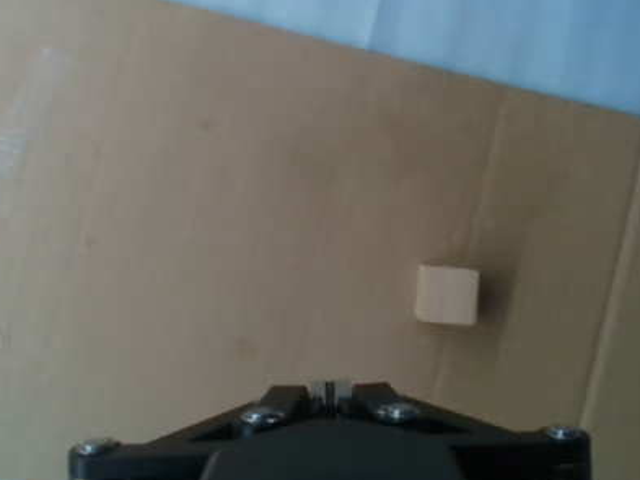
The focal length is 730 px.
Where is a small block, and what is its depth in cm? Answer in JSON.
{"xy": [448, 285], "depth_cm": 40.1}
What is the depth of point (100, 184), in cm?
42.8
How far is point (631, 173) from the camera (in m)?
0.43
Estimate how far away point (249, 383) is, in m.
0.42
